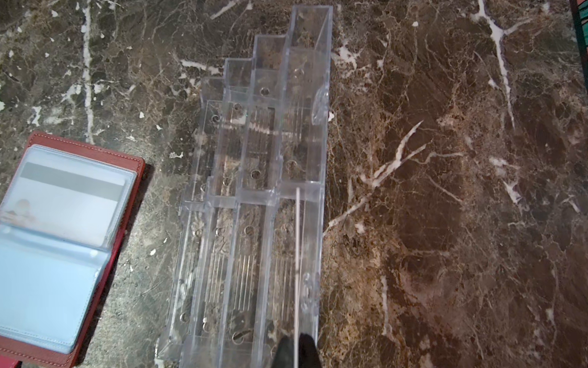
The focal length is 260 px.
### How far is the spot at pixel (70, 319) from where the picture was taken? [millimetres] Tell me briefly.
184 mm.

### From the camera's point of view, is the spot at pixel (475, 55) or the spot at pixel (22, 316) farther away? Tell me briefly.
The spot at pixel (475, 55).

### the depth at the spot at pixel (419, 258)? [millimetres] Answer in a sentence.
The spot at pixel (419, 258) sits about 212 mm away.

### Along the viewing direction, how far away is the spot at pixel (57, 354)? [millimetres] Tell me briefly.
180 mm from the camera.

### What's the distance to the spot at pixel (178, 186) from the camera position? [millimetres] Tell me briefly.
Maybe 223 mm.

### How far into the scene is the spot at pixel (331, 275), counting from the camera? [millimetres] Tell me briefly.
Somewhere near 207 mm.

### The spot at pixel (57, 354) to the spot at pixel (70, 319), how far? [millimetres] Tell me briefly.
Estimated: 23 mm.

